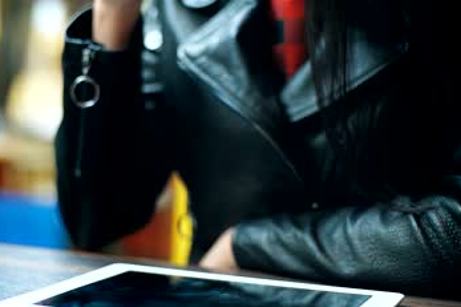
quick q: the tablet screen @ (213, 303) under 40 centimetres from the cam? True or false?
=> false
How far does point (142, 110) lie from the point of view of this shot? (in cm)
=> 117.0 centimetres
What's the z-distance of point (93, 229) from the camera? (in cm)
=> 115.5 centimetres
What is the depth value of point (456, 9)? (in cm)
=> 97.6 centimetres
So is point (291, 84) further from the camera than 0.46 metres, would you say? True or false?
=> true
